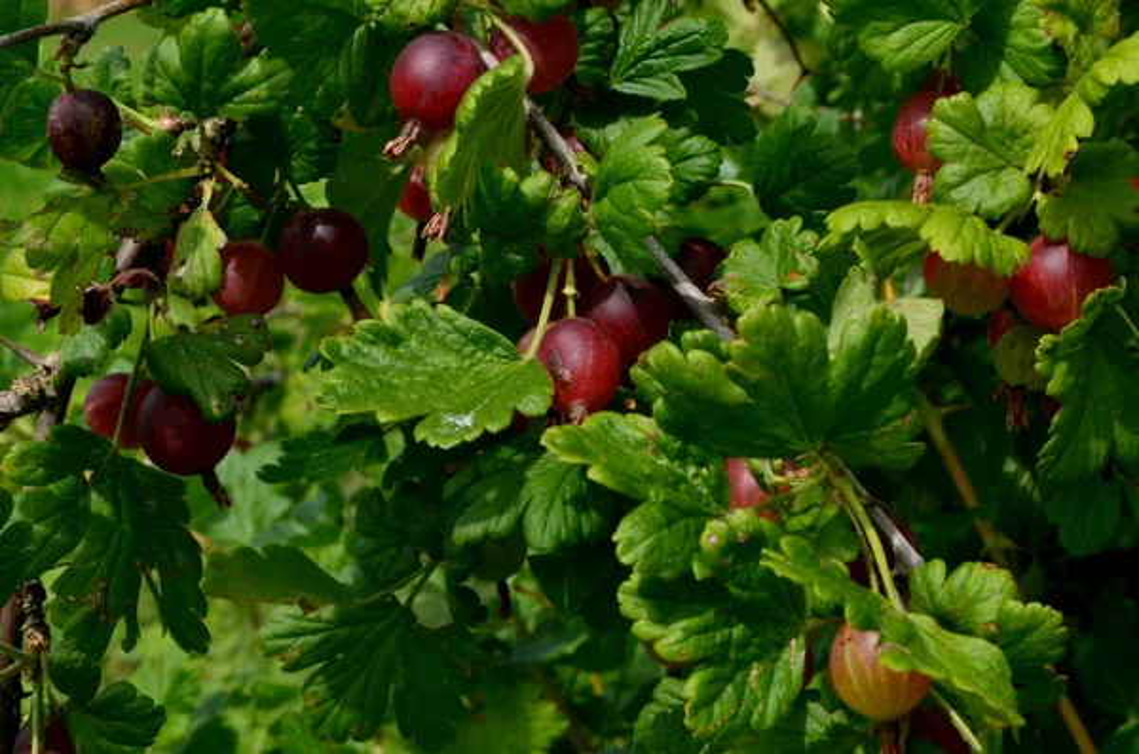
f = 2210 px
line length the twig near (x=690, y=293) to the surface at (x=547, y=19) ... 5.8 cm
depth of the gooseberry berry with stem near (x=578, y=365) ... 39.3 cm
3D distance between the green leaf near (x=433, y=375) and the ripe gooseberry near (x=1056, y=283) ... 11.6 cm
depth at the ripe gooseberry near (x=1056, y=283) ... 40.7 cm
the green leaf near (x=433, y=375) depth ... 40.2 cm
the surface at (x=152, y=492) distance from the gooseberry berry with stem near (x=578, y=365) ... 9.7 cm
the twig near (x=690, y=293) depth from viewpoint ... 41.1 cm
